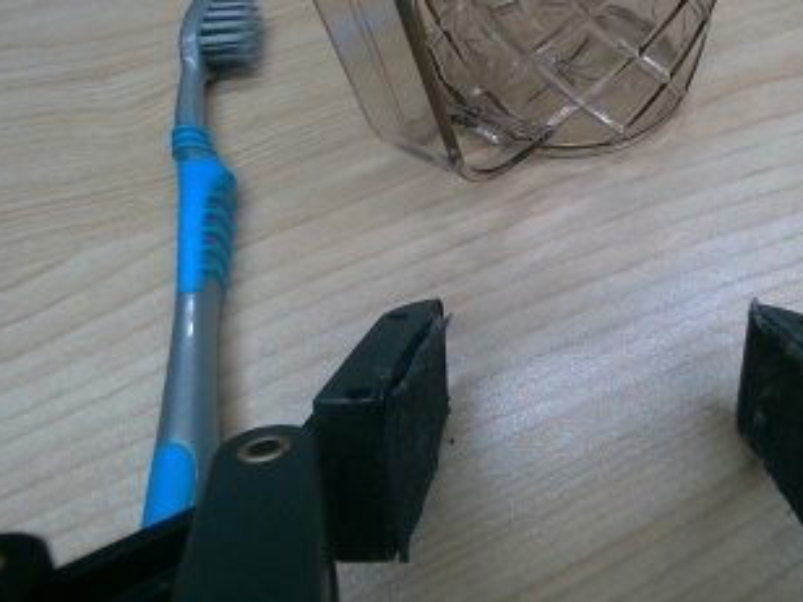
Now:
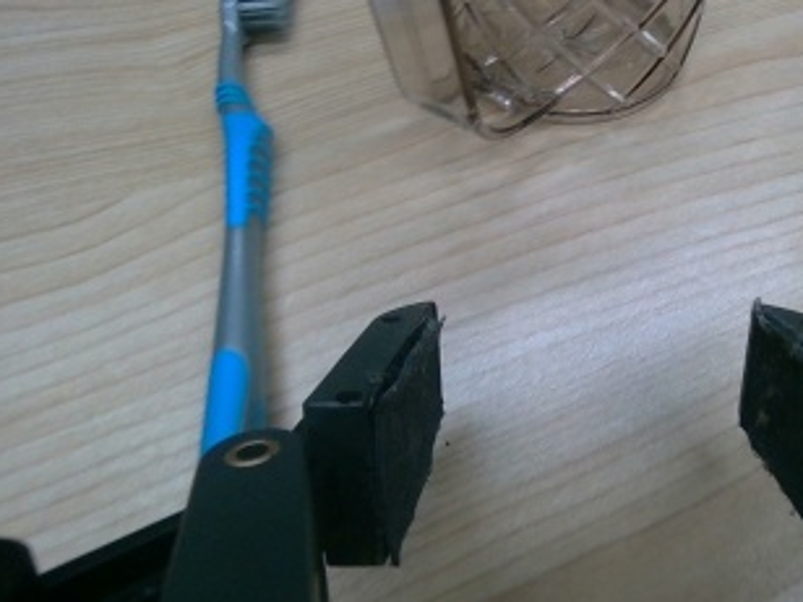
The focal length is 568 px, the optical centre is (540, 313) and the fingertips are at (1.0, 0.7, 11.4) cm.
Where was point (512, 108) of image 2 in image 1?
[501, 143]
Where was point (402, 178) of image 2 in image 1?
[380, 225]
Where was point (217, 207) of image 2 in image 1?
[171, 266]
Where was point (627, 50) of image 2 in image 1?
[626, 77]
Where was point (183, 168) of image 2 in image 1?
[136, 221]
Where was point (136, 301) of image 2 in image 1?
[77, 378]
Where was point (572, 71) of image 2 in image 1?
[565, 101]
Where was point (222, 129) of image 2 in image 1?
[178, 178]
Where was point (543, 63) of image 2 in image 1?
[533, 93]
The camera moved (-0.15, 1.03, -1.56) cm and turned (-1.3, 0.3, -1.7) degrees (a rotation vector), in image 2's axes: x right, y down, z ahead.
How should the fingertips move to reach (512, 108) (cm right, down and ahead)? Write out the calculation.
Same point in image 1: (501, 143)
Lens distortion: small
Without the rotation = (501, 143) rotated by (1.3, -0.3, 1.7) degrees = (503, 128)
Parallax in y = 128 − 108 = 20 px
Pixels from centre = 128 − 313 = -185 px
Depth = (focal length × move down − pixels from centre × move ahead) ÷ parallax = (568 × 1.03 − (-185) × (-1.56)) ÷ 20 = (585.04 − 288.6) ÷ 20 = 296.44 ÷ 20 = 14.8 cm
Right of the camera = (x − centre x) × depth ÷ focal length = (512 − 540) × 14.8 ÷ 568 = -0.7 cm
Down from the camera = (y − centre y) × depth ÷ focal length = (108 − 313) × 14.8 ÷ 568 = -5.3 cm
Offset = (right, down, depth) − fingertips = (-0.7, -5.3, 14.8) − (1.0, 0.7, 11.4) = (-1.7, -6.0, 3.4) cm
Between the fingers? no
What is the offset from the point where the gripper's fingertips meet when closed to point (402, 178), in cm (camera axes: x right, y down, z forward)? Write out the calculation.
Same point in image 1: (380, 225)
Lens distortion: small
Without the rotation = (380, 225) rotated by (1.3, -0.3, 1.7) degrees = (379, 207)
Parallax in y = 207 − 178 = 29 px
Pixels from centre = 207 − 313 = -106 px
Depth = (focal length × move down − pixels from centre × move ahead) ÷ parallax = (568 × 1.03 − (-106) × (-1.56)) ÷ 29 = (585.04 − 165.36) ÷ 29 = 419.68 ÷ 29 = 14.5 cm
Right of the camera = (x − centre x) × depth ÷ focal length = (402 − 540) × 14.5 ÷ 568 = -3.5 cm
Down from the camera = (y − centre y) × depth ÷ focal length = (178 − 313) × 14.5 ÷ 568 = -3.4 cm
Offset = (right, down, depth) − fingertips = (-3.5, -3.4, 14.5) − (1.0, 0.7, 11.4) = (-4.5, -4.1, 3.1) cm
Between the fingers? no
